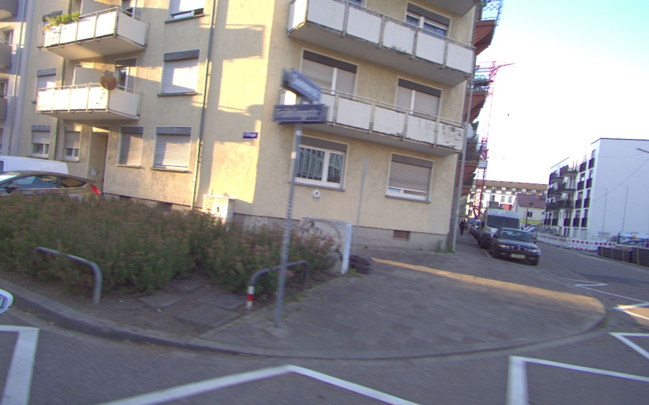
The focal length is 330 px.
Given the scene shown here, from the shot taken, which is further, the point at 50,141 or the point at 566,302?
the point at 50,141

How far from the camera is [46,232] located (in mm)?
4860

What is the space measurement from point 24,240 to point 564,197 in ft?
247

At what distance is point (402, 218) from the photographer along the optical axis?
13200mm

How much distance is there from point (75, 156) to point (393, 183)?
15.1m

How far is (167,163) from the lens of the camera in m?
13.1

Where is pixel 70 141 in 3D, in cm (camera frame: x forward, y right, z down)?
(1613, -1235, -325)

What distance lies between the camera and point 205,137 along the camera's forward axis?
12.1m

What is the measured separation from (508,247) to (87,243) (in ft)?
48.8

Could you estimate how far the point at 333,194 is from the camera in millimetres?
12060

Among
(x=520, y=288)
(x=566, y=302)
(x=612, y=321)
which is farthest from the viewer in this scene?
(x=520, y=288)

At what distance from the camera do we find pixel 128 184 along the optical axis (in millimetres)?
13947

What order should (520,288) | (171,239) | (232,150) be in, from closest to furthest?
(171,239), (520,288), (232,150)

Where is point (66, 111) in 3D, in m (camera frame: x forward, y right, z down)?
(14.13, -10.98, -4.08)

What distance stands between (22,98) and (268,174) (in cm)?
1678

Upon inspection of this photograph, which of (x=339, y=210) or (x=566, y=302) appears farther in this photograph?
(x=339, y=210)

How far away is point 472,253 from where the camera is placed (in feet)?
51.7

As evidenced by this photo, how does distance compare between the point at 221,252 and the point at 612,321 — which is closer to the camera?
the point at 221,252

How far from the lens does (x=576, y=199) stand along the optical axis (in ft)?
181

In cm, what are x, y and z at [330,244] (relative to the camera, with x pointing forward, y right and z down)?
(708, 9, 68)

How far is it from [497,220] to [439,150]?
10.7 m

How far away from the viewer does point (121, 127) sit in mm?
14262

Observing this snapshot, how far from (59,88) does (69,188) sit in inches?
351
